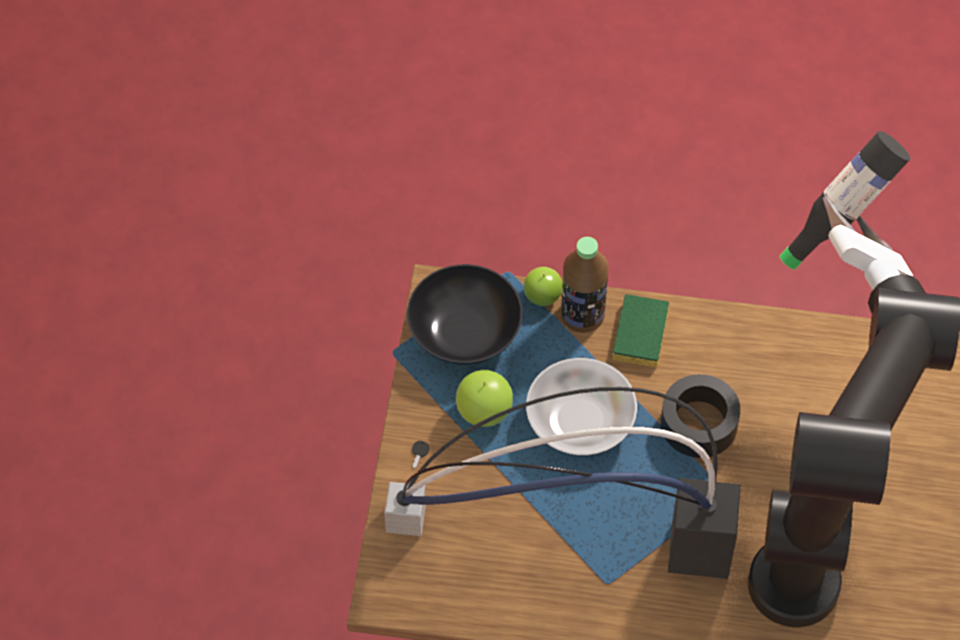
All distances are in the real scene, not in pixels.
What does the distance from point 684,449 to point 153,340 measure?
4.379ft

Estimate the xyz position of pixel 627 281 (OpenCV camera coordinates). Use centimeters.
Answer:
(28.1, -7.3, 450.6)

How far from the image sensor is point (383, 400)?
4372mm

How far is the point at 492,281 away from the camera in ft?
11.83

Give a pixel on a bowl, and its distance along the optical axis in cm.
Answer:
(581, 405), 353.0 cm

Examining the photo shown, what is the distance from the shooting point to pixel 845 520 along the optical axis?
318.1 cm

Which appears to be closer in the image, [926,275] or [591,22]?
[926,275]

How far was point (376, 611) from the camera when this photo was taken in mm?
3363

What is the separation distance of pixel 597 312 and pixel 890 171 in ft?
1.69

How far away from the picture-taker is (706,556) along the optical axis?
3330 mm

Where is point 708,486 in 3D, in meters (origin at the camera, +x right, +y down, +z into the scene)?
(0.318, 0.232, 3.302)

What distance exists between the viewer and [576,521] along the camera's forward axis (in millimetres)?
3434

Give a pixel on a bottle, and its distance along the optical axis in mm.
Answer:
[849,193], 3318 mm

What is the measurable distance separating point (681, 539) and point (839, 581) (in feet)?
0.80

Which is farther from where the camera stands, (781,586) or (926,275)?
(926,275)

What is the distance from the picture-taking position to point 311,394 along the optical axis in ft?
14.37

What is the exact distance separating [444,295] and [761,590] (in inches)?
26.55

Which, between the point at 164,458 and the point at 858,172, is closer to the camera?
the point at 858,172

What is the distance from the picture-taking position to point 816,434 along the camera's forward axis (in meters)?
2.81
